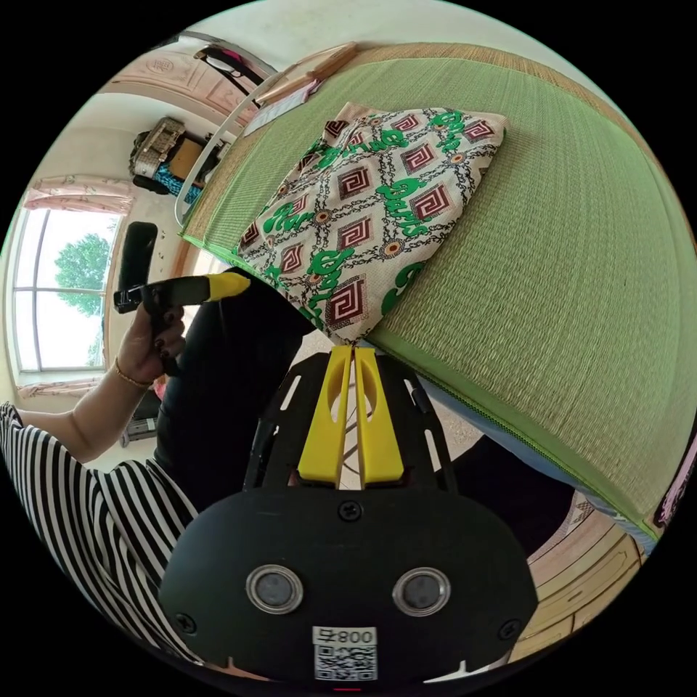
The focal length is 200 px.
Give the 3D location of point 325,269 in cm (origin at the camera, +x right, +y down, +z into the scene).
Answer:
(-3.1, -9.5, 21.5)

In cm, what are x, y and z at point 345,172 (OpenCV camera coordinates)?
(-1.0, -24.6, 20.9)

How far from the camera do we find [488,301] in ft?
0.498

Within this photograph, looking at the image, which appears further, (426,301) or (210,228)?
(210,228)

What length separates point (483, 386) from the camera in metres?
0.152

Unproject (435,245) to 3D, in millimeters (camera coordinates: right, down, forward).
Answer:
(77, -104, 168)

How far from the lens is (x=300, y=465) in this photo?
62 millimetres

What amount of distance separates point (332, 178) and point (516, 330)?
286 millimetres

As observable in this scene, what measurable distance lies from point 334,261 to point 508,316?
182 millimetres

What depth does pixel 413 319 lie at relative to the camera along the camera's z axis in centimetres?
18.2

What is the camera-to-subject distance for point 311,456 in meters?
0.065

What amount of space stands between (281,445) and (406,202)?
0.249 meters

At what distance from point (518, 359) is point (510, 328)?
0.027 metres

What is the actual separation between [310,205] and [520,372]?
0.993 feet

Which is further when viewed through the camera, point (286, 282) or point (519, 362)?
point (286, 282)

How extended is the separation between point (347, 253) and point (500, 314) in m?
0.164

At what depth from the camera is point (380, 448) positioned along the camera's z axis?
0.223 ft

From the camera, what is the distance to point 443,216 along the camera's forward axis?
0.536ft

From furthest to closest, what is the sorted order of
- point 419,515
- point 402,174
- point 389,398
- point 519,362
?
point 402,174
point 519,362
point 389,398
point 419,515

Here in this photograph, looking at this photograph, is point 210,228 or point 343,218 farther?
point 210,228

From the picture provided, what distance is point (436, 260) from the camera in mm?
174

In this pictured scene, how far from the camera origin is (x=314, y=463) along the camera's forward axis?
0.063 metres

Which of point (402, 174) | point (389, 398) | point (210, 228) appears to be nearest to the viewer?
point (389, 398)
